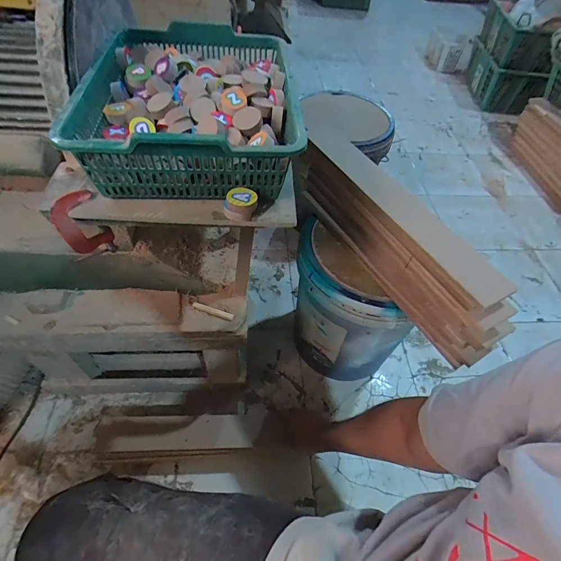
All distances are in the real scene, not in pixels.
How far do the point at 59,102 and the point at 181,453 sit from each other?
2.161 feet

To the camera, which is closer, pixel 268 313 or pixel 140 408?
pixel 140 408

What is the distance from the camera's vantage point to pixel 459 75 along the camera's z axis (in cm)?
226.3

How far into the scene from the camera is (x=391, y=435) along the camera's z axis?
46.3 cm

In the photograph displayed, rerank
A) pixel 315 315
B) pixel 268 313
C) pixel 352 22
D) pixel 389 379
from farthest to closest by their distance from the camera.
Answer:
1. pixel 352 22
2. pixel 268 313
3. pixel 389 379
4. pixel 315 315

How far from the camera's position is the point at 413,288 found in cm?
55.1

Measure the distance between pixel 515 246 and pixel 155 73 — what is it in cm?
136.6

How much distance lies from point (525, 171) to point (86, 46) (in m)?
1.759

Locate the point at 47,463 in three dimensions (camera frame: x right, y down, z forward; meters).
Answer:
(-0.504, 0.396, 0.747)

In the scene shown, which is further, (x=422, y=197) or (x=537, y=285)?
(x=422, y=197)

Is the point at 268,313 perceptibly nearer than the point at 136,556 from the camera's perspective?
No

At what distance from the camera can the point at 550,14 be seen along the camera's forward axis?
76.39 inches

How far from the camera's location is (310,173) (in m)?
0.701

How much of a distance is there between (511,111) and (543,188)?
66.1 centimetres

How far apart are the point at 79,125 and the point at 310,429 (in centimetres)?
60.2

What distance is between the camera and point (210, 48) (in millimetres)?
489

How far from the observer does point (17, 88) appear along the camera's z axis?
0.439m

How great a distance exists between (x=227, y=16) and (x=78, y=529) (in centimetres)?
127.6

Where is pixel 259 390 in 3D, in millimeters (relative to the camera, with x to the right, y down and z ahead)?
(-53, 278, 874)

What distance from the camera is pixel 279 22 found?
1.553 meters

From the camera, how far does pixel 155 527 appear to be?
390 millimetres

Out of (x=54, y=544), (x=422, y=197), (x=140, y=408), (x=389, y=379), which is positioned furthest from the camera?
(x=422, y=197)

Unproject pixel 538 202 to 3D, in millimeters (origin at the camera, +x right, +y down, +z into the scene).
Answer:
(1071, -325, 1432)
